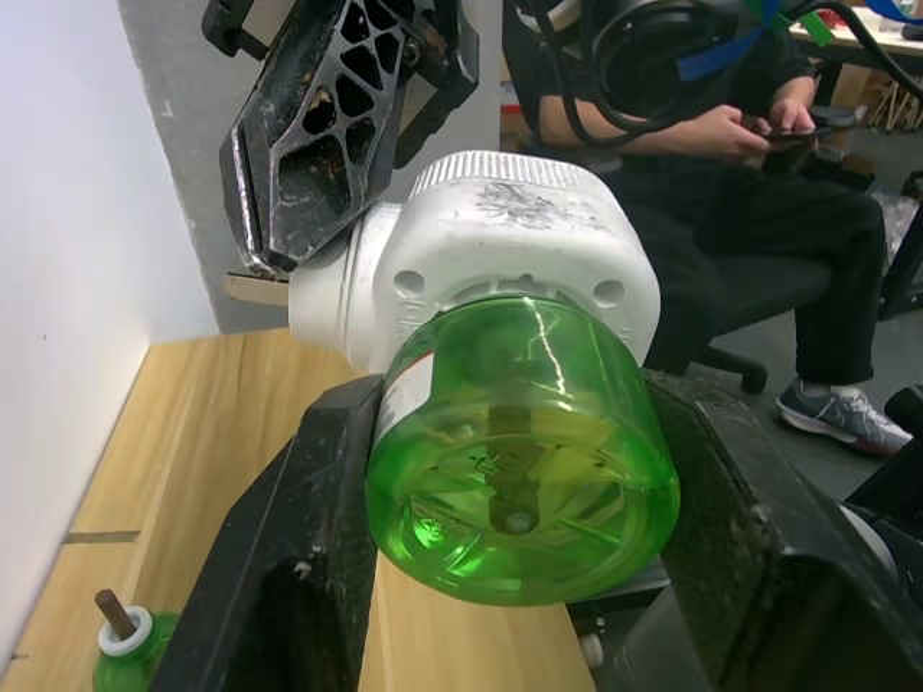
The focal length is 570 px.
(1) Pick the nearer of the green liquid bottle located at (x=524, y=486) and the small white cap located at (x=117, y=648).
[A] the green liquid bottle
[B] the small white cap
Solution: A
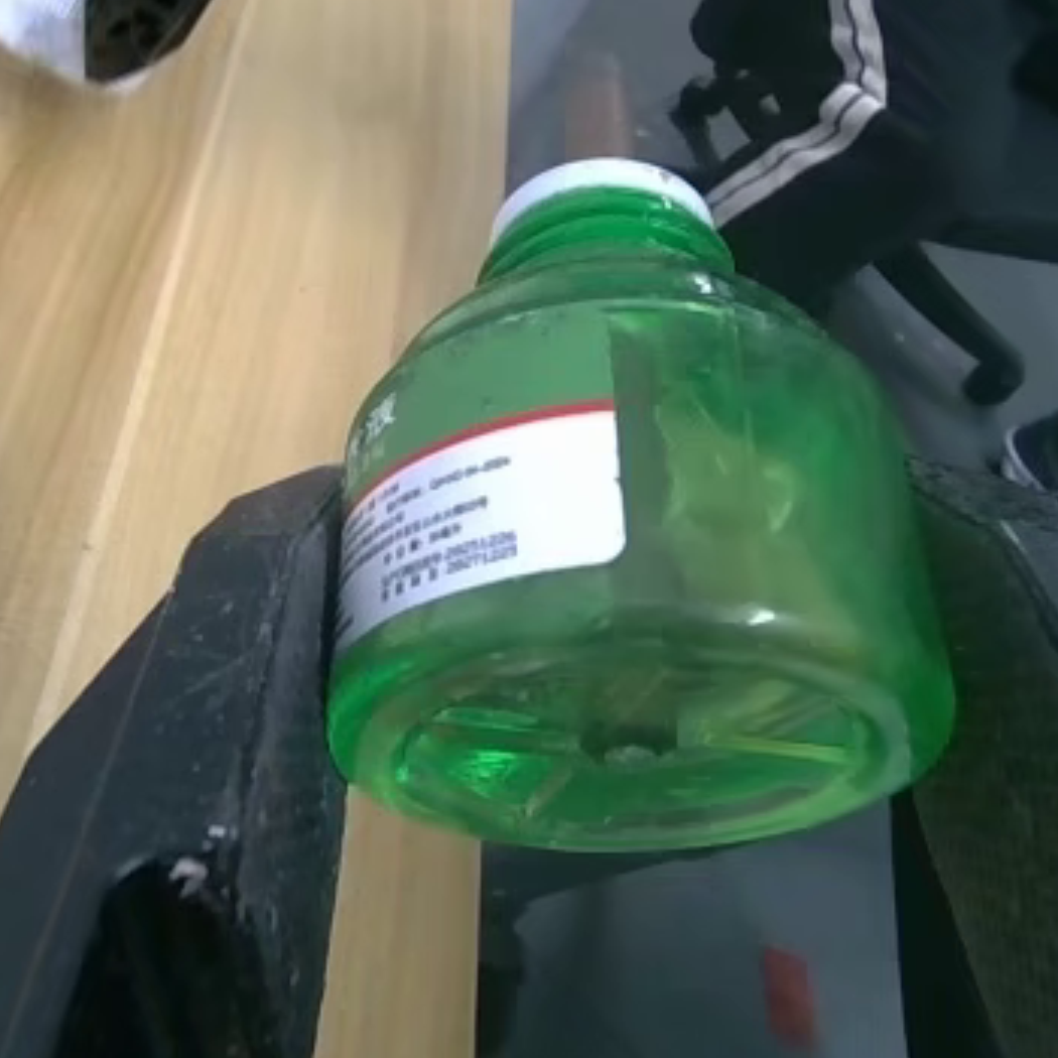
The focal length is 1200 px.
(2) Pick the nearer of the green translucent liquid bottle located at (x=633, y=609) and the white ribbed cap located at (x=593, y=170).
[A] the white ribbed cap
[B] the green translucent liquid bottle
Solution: B
